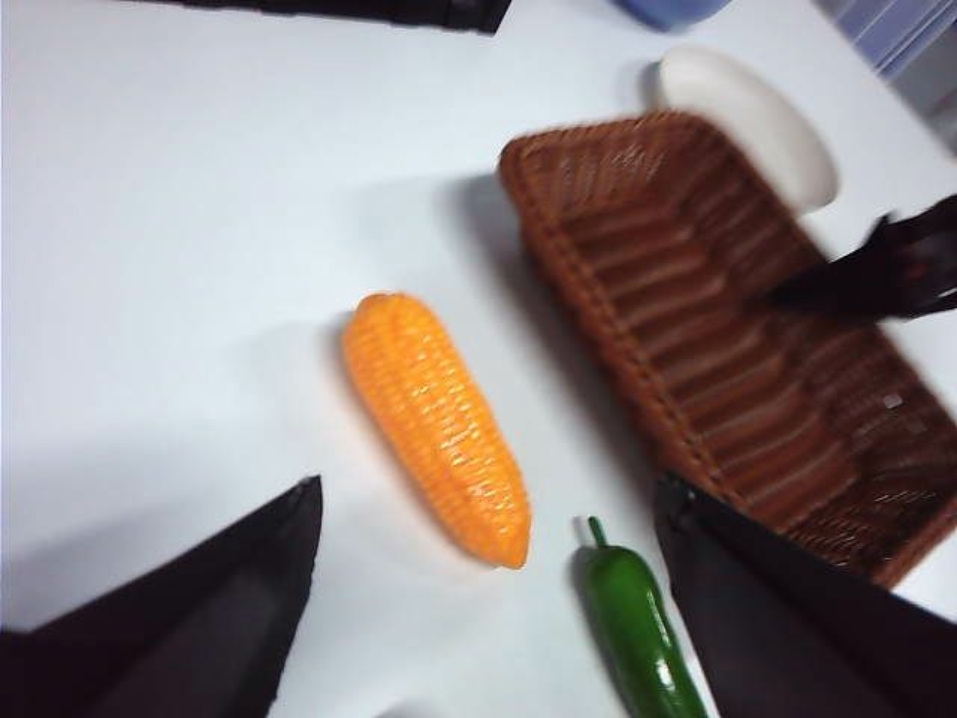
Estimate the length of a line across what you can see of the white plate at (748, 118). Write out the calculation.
True span: about 20.1 cm
Opposite edges: (665, 54), (837, 191)
Span in the image = sqrt((837 - 665)^2 + (191 - 54)^2) = 220 px
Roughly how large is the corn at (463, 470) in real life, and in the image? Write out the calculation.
True span: about 13.7 cm
Opposite edges: (363, 298), (519, 567)
Span in the image = sqrt((519 - 363)^2 + (567 - 298)^2) = 311 px
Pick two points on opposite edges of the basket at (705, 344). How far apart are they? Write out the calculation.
True span: about 28.7 cm
Opposite edges: (558, 128), (908, 570)
Span in the image = sqrt((908 - 558)^2 + (570 - 128)^2) = 564 px
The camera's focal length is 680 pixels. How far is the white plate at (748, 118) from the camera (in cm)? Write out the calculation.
Distance = focal length * true span / span in the image = 680 * 20.1 / 220 = 62.1 cm
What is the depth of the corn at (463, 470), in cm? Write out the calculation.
Distance = focal length * true span / span in the image = 680 * 13.7 / 311 = 30.0 cm
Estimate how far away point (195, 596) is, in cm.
8.6
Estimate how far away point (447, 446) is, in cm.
28.4
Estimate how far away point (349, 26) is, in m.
0.479
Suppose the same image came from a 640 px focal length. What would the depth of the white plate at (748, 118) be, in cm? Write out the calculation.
Distance = focal length * true span / span in the image = 640 * 20.1 / 220 = 58.5 cm
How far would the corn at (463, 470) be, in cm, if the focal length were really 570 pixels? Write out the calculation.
Distance = focal length * true span / span in the image = 570 * 13.7 / 311 = 25.1 cm
